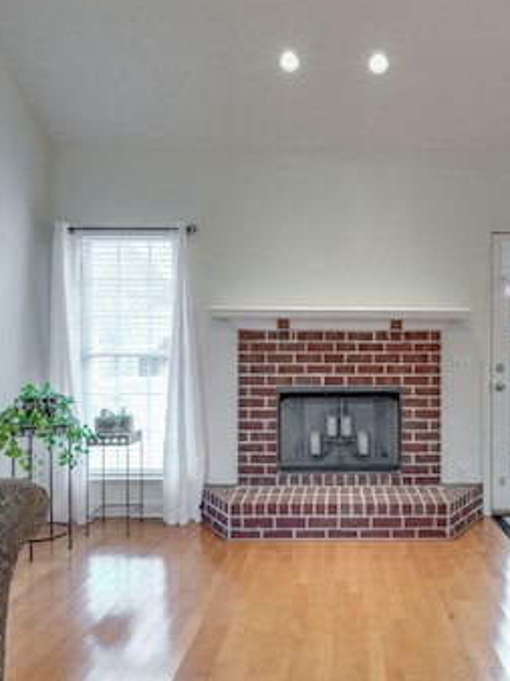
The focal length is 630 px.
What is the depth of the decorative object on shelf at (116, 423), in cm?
407.0
